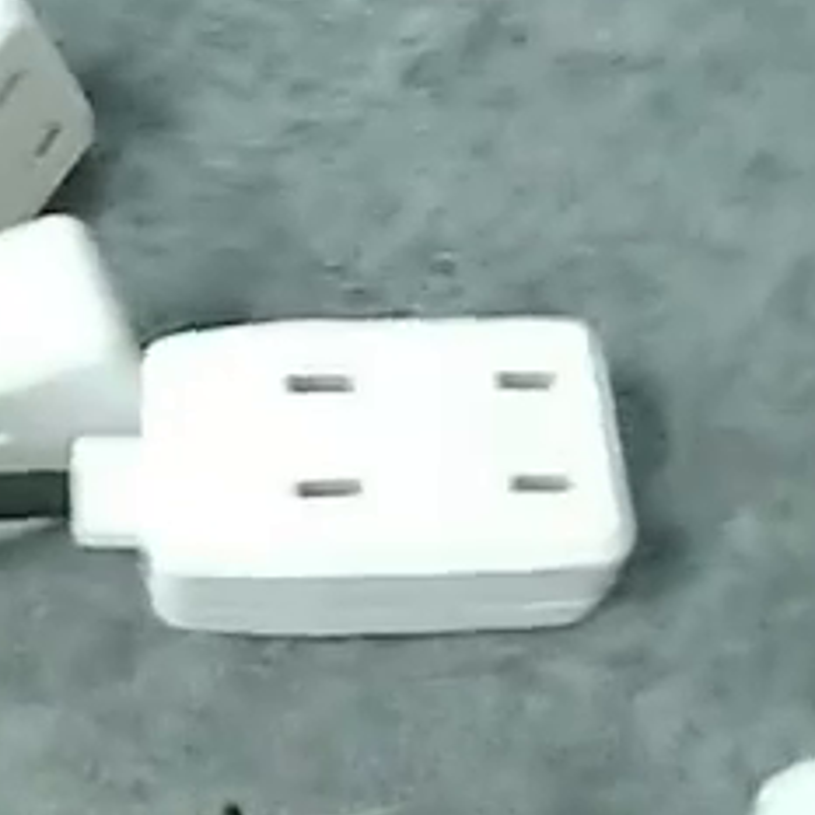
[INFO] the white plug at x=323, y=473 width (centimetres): 3
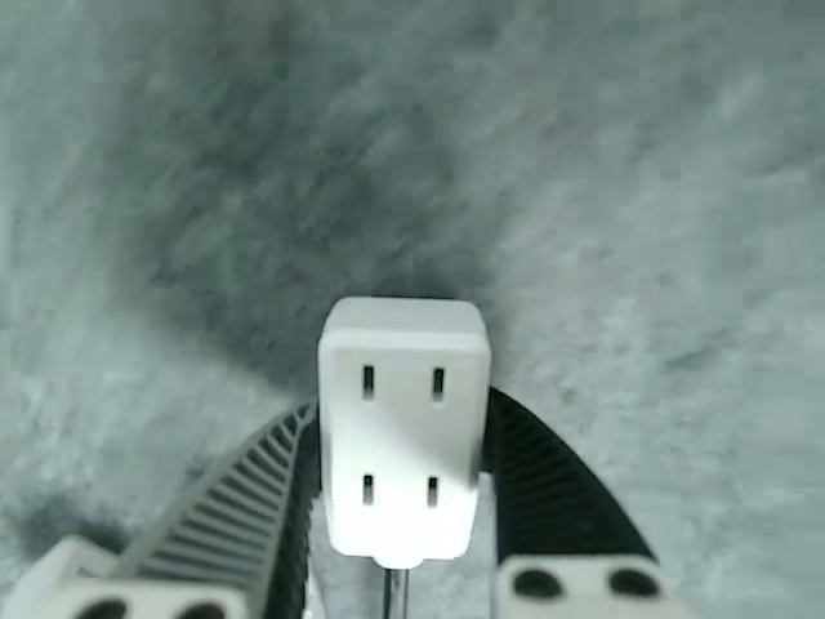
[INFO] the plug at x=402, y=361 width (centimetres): 3
